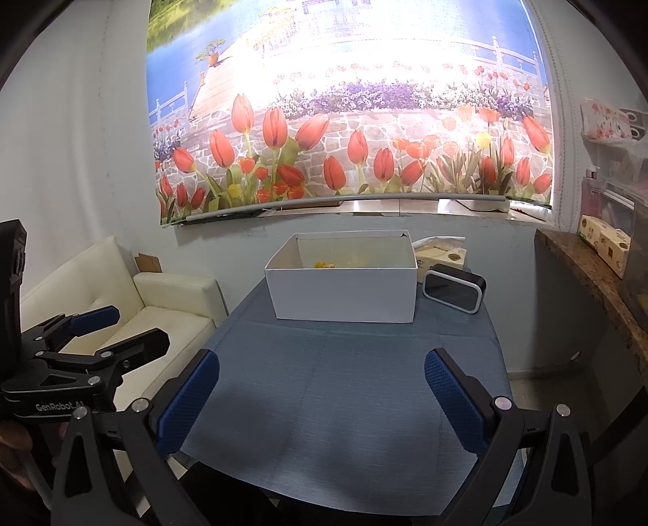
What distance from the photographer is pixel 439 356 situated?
0.096 m

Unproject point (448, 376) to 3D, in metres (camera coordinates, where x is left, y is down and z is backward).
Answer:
(-0.051, 0.038, -0.084)

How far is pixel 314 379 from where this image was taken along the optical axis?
0.377 m

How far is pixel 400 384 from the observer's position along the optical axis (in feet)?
1.122

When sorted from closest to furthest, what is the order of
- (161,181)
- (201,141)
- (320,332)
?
1. (320,332)
2. (201,141)
3. (161,181)

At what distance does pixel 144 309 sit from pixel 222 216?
0.789 metres

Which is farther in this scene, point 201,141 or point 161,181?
point 161,181

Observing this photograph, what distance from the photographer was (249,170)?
0.717m

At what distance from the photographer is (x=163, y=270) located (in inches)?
45.57

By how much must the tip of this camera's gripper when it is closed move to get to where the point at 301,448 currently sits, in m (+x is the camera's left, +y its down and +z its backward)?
(0.024, 0.185, -0.142)

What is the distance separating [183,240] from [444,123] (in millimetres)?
1103

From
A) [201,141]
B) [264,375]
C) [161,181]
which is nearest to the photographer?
[264,375]

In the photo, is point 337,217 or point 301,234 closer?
point 301,234

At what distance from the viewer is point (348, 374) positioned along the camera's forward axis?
0.379m

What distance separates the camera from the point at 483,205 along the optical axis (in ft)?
2.104

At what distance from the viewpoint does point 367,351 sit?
416 millimetres

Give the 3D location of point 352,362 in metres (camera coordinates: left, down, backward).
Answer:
(-0.055, 0.138, -0.399)

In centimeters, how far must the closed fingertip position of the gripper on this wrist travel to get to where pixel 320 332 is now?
35.3

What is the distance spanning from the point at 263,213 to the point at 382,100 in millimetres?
544

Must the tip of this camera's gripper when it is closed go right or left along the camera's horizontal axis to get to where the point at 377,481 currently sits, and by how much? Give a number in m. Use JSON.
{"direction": "right", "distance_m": 0.068}

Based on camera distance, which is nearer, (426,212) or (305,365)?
(305,365)

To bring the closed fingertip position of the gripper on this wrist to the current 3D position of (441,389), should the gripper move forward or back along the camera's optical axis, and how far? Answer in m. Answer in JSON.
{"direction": "back", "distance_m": 0.041}

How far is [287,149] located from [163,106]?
58.6cm

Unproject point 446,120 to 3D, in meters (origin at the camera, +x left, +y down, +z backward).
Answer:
(-0.350, -0.439, -0.514)

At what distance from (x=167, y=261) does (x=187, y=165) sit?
0.575 meters

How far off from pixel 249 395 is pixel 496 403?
14.62 inches

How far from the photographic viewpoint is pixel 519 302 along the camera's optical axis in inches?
26.66
